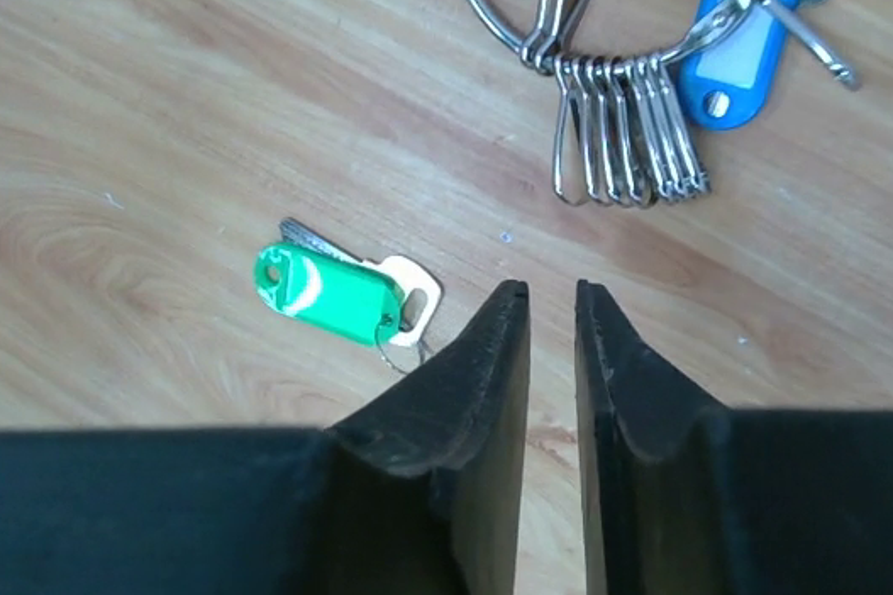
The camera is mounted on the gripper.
The green tag seen at (338,295) is fixed in place; which horizontal direction should the blue-tagged key seen at (727,75) be shifted to reach it?
Answer:
Left.
Which way does the green tag seen at (338,295) have to go in the picture to reach the blue-tagged key seen at (727,75)? Up or down?
Answer:
Up.
width of the green tag seen at (338,295) less than 2 inches? Write 1 for yes and 0 for no.
Answer:
1
